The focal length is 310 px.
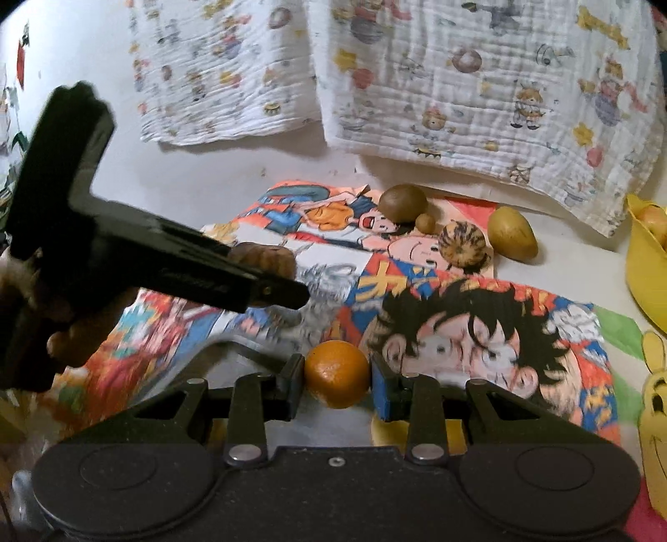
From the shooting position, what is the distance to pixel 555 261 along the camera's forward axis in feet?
1.071

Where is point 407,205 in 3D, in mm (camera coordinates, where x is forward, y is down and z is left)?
(392, -107, -92)

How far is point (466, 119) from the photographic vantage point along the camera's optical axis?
321 mm

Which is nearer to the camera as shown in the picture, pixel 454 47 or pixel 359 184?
pixel 454 47

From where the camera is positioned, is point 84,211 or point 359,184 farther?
point 359,184

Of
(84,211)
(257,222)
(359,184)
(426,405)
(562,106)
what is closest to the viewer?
(426,405)

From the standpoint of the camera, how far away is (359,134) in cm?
35.7

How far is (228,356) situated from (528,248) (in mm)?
337

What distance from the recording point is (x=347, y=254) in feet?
1.197

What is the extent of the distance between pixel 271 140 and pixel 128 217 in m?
0.412

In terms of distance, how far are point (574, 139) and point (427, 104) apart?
0.192 metres

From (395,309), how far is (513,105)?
0.286m

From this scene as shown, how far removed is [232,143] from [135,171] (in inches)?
17.39

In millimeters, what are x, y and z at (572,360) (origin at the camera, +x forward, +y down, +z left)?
(215, 65, -210)

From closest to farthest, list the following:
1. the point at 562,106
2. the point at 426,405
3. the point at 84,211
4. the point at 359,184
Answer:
the point at 426,405 → the point at 84,211 → the point at 562,106 → the point at 359,184

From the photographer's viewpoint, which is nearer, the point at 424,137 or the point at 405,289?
the point at 405,289

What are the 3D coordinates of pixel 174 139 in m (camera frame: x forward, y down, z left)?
(0.571, -0.331, 0.364)

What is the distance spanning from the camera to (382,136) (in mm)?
358

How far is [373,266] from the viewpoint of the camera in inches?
13.21

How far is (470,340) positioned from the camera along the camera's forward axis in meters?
0.250

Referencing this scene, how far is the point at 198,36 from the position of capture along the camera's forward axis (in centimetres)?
38.7

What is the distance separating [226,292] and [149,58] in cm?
68.7

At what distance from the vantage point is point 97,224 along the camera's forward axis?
10.3 cm
